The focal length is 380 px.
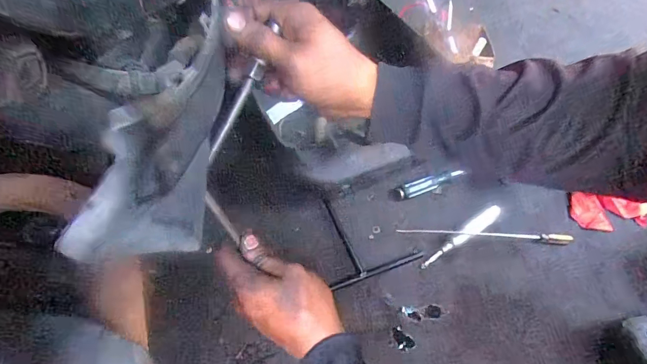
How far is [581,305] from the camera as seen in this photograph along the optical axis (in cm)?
55.8

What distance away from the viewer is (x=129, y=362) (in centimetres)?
17.5

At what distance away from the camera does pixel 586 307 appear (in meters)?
0.556

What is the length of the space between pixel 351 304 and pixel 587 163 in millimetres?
347

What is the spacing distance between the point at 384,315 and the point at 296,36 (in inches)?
15.45

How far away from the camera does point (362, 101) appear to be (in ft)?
1.070

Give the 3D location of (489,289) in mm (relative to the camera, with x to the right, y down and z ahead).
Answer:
(252, 164, 583)

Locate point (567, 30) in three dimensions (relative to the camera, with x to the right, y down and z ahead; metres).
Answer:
(0.767, -0.477, 1.202)

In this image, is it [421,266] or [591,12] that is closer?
[421,266]

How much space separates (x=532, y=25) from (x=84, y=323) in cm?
133.0

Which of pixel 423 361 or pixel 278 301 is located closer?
pixel 278 301

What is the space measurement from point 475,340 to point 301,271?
32.1 cm

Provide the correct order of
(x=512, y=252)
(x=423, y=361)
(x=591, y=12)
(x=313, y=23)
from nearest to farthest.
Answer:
(x=313, y=23) → (x=423, y=361) → (x=512, y=252) → (x=591, y=12)

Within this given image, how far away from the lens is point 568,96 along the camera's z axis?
0.949ft

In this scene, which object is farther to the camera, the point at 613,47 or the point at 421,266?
the point at 613,47

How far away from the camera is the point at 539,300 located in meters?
0.570

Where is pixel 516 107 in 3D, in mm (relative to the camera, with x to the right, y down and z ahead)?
(151, -58, 298)

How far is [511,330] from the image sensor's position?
1.754 ft

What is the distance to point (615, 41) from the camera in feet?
4.244

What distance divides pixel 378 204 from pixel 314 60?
385mm

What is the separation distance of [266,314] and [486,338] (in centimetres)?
35.9

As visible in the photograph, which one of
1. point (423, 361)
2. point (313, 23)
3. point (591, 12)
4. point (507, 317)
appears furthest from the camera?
point (591, 12)

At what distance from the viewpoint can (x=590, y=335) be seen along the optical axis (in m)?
0.525
